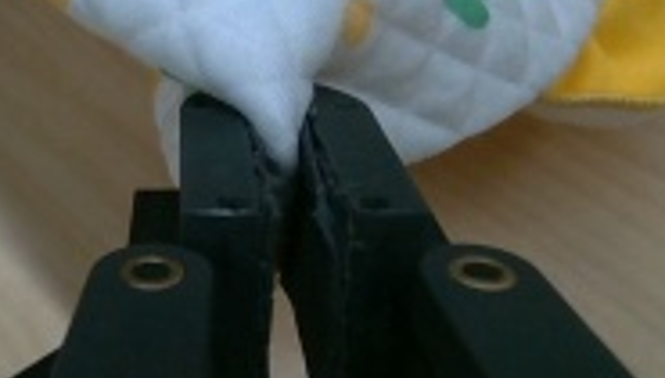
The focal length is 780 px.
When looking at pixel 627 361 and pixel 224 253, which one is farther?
pixel 627 361

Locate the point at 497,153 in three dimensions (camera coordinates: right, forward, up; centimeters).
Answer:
(3.9, 20.0, 0.9)

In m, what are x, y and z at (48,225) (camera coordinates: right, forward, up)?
(-0.066, 0.177, -0.009)

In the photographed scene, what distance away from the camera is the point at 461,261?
0.075 metres

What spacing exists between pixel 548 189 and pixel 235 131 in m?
0.125

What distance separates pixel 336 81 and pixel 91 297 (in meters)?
0.051

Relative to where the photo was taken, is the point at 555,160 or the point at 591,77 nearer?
the point at 591,77

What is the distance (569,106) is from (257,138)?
0.098m

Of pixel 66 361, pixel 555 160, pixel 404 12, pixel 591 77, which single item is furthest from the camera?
pixel 555 160

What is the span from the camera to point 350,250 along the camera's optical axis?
78 mm

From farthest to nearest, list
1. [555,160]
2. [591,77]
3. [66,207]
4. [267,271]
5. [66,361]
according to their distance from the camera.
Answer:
[555,160], [66,207], [591,77], [267,271], [66,361]

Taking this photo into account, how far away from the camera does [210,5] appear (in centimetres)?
8.7

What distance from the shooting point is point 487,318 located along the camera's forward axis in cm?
6.8

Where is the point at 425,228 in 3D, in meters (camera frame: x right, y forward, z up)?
(0.009, 0.079, -0.004)

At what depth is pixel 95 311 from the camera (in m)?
0.063

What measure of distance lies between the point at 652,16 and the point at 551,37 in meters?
0.048

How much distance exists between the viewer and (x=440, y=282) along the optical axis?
7.2 cm

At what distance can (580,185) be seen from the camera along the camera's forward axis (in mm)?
200

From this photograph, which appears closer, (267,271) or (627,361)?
(267,271)

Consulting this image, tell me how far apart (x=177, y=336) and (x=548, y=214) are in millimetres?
146

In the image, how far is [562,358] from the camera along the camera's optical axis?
0.064m

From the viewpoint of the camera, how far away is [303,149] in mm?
91
